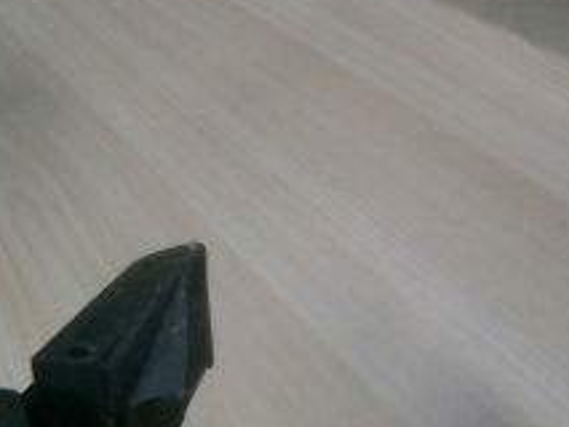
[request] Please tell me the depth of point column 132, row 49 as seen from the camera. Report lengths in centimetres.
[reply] 27.2 centimetres
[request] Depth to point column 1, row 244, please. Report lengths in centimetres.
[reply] 21.7 centimetres
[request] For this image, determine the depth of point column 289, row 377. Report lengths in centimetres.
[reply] 15.5 centimetres
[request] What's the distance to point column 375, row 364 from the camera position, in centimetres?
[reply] 15.1 centimetres
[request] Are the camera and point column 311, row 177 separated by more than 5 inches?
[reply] Yes
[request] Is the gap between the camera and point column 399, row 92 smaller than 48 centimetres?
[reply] Yes
